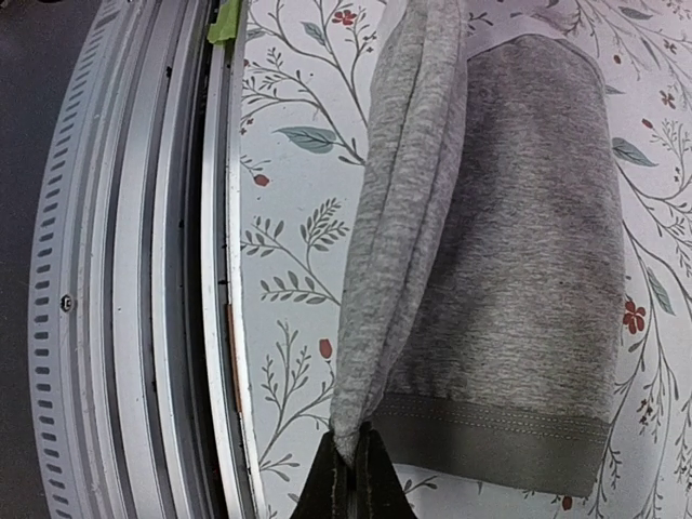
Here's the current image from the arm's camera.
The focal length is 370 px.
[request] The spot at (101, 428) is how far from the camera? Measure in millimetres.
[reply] 160 millimeters.
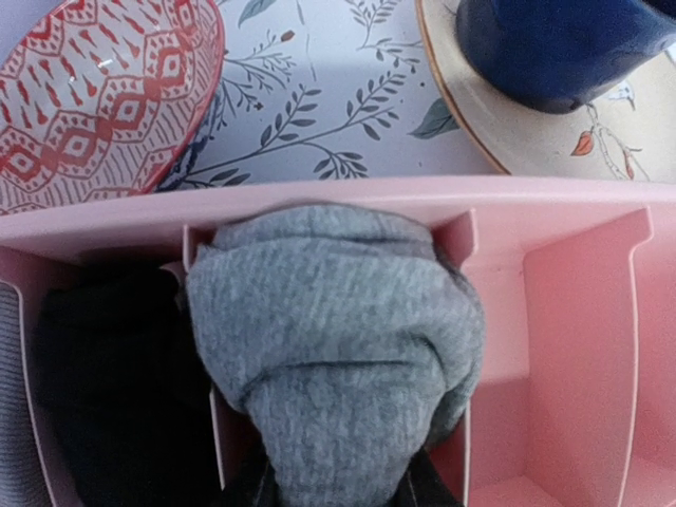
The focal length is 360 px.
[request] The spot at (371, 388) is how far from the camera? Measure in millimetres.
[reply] 61 millimeters.
